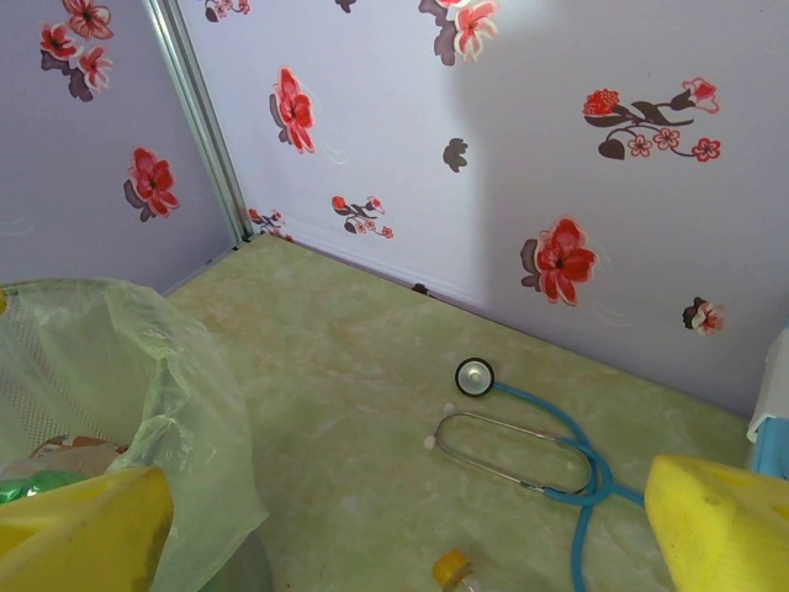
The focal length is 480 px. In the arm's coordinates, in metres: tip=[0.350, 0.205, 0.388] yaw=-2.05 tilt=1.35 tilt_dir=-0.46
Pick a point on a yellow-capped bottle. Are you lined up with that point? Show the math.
Yellow-capped bottle: pixel (453, 570)
Spot straight below the gripper: below the image
Offset right in the image ≈ 0.011 m
Offset up in the image ≈ 0.122 m
Image right, in the arm's axes = (cos(yaw), sin(yaw)) = (cos(-2.05), sin(-2.05)) = (-0.461, -0.887)
Image up, in the arm's axes = (-sin(yaw), cos(yaw)) = (0.887, -0.461)
Move = offset right × image right + offset up × image up = 0.011 × (-0.461, -0.887) + 0.122 × (0.887, -0.461) = (0.103, -0.066) m
Goal = tip + move = (0.350, 0.205) + (0.103, -0.066) = (0.453, 0.139) m
Distance to move = √(0.103² + (-0.066)²) = 0.122 m
Lined up (within 0.02 m)? 0.122 ≥ 0.02, so no
